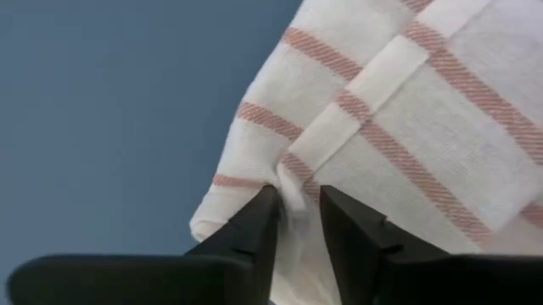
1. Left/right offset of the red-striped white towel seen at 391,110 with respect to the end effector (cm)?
3.4 cm to the right
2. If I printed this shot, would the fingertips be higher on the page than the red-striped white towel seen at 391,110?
no
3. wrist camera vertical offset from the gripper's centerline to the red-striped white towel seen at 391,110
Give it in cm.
3.6 cm up
